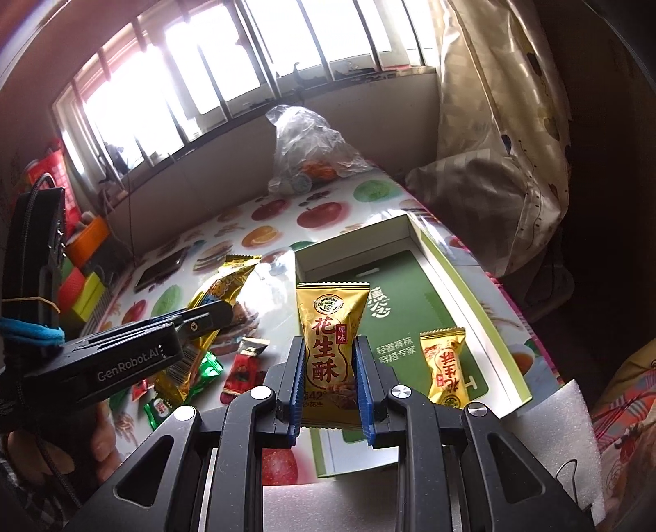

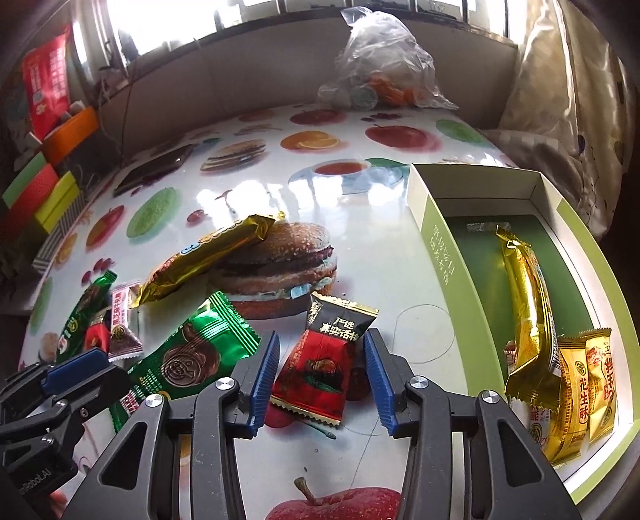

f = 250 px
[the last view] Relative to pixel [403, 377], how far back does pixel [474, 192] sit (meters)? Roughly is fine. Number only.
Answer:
0.10
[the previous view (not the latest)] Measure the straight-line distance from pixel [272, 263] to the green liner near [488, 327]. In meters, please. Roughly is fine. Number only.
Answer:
0.30
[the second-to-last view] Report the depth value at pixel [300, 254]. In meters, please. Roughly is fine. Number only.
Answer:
0.30
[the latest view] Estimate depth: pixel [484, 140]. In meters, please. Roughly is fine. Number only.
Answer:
0.26
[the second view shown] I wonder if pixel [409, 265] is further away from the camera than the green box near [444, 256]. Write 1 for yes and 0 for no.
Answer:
1
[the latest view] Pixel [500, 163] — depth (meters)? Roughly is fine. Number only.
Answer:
0.22
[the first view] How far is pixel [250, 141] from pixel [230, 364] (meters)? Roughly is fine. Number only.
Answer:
0.56
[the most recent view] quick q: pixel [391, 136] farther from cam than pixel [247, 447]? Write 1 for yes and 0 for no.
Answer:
1
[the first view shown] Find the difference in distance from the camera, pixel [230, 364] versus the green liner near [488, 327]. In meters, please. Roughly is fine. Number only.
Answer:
0.10
